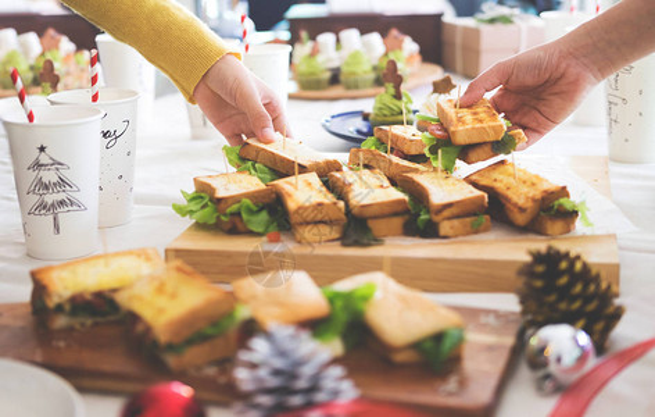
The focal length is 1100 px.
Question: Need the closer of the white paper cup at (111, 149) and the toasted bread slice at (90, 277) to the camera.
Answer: toasted bread slice

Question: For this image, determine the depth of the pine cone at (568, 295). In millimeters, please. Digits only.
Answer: 729

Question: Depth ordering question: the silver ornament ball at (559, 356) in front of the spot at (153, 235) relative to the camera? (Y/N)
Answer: Y.

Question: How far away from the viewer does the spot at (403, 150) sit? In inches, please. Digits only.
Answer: 41.7

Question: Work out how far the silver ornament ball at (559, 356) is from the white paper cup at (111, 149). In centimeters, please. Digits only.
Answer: 45.5

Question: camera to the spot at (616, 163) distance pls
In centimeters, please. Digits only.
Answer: 116.2

